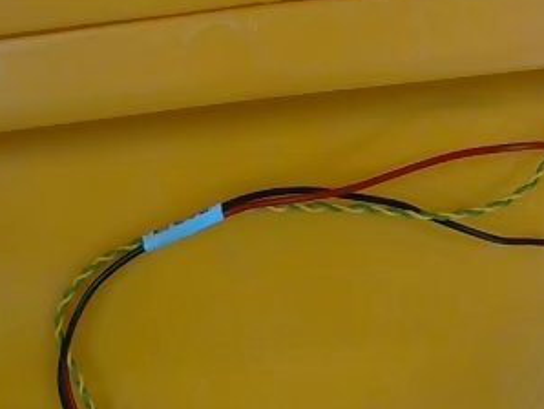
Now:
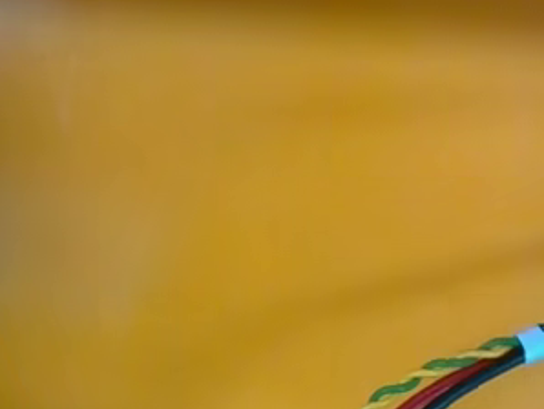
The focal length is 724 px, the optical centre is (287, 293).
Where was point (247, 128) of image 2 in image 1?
[3, 221]
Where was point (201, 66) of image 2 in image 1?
out of view
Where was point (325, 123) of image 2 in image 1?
[48, 208]
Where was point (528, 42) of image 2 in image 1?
[150, 137]
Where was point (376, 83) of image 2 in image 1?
[70, 178]
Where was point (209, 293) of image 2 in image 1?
[13, 323]
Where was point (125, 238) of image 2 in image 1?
out of view
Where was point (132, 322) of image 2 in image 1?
out of view
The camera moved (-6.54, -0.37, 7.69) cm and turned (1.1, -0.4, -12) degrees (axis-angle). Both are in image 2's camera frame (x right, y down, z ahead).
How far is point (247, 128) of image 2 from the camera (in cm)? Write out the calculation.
In image 1: (3, 221)
Lens distortion: small
Corrected for the turn = (3, 221) rotated by (-1.1, 0.4, 12) degrees = (29, 178)
Parallax in x = 29 - 247 = -218 px
Pixels from centre = 29 - 287 = -258 px
Depth = (focal length × move right - pixels from centre × move ahead) / parallax = (724 × (-6.54) - (-258) × 7.69) / (-218) = (-4734.96 - (-1984.02)) / (-218) = -2750.94 / (-218) = 12.6 cm
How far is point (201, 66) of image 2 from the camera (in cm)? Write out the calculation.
In image 1: out of view, so can't triangulate
Depth by eye ≈ 12.2 cm
